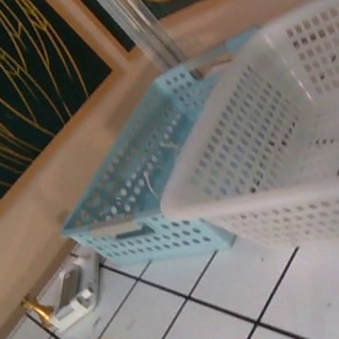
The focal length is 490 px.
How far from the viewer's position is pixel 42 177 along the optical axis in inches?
31.12

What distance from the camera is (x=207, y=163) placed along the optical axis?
0.437 metres

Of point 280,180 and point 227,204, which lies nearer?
point 227,204

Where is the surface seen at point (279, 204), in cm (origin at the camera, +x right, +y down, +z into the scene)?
(7.0, 2.2, 30.3)

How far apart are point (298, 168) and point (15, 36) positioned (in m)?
0.504

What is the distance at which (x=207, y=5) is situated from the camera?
2.442 ft

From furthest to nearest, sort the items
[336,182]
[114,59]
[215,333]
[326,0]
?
[114,59] > [326,0] > [215,333] > [336,182]

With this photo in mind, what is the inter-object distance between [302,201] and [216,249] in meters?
0.205

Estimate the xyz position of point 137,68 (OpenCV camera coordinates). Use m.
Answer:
(-0.055, -0.178, 0.872)

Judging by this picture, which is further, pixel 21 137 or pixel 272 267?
pixel 21 137

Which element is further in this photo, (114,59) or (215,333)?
(114,59)

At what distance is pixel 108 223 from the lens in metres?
0.501

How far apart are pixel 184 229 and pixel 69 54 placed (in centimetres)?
45.4

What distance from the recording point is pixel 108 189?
635 mm

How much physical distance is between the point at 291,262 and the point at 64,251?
485 millimetres

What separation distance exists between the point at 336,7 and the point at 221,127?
0.162 metres

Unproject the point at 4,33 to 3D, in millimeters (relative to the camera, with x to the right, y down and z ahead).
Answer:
(-243, -202, 762)

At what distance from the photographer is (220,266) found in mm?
468

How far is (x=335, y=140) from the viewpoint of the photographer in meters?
0.468

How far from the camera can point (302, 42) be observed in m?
0.497

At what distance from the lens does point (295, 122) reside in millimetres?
511

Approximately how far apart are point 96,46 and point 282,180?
0.480 m

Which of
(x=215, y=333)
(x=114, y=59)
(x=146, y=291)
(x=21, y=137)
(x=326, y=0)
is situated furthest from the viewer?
(x=114, y=59)
